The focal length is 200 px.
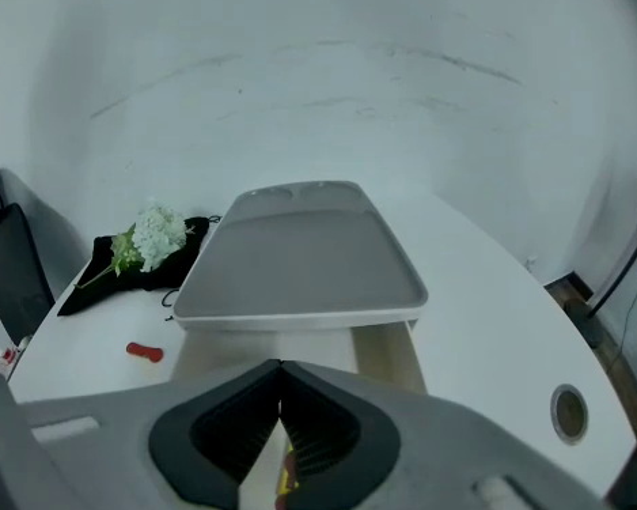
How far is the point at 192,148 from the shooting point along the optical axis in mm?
327

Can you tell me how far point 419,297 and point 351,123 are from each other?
1.173ft

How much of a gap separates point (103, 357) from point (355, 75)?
0.61 metres

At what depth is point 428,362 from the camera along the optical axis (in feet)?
0.61

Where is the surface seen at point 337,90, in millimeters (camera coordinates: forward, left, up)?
(323, -43, 298)

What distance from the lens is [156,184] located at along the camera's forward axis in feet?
1.13

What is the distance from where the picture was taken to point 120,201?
0.34m

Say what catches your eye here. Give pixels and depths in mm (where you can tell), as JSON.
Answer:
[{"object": "box", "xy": [385, 351]}, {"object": "utility knife", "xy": [285, 471]}, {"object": "grey tray", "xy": [310, 257], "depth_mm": 180}]

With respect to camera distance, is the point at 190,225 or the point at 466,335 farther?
the point at 190,225

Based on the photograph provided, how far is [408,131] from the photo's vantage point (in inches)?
15.15

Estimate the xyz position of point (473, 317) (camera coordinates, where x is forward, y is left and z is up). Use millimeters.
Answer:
(220, -190, -73)

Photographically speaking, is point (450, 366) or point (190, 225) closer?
point (450, 366)

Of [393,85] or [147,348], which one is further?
[393,85]

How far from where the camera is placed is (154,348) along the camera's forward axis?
19.1 centimetres

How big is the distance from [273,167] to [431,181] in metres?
0.36

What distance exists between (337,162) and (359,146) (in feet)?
0.18

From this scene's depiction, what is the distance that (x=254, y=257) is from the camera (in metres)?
0.18

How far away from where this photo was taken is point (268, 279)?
0.16 m
